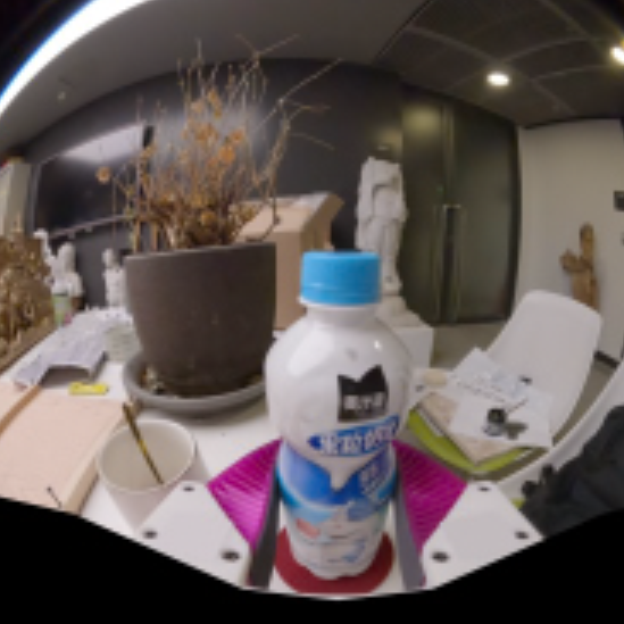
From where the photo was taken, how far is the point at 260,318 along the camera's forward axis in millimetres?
384

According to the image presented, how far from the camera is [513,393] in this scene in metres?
0.783

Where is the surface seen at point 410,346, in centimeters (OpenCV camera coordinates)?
(71.5, 24.4, 207.3)

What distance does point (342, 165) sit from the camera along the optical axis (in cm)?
236.3

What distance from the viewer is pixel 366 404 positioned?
0.087 metres

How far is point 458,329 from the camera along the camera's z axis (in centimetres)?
307.5

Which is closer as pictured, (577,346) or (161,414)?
(161,414)

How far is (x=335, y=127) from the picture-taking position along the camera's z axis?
225.8 cm

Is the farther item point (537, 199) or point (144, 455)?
point (537, 199)

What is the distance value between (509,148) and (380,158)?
6.337 ft

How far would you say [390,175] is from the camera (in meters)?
1.940

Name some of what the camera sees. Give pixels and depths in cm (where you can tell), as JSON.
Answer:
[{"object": "black bag", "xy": [622, 462]}, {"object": "white plastic bottle", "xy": [339, 393], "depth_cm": 8.6}, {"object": "pale open cup", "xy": [144, 462], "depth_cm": 20.2}, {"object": "white chair", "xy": [564, 352], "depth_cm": 67.8}, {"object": "green book", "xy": [485, 455], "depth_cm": 55.0}]

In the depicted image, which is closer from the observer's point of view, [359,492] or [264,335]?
[359,492]

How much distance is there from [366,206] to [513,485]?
6.399 ft

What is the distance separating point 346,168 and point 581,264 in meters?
2.371

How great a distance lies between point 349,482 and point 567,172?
3663 millimetres

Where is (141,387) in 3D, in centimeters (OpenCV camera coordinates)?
(-26.6, 11.0, 39.4)

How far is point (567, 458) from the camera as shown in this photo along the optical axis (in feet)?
1.414
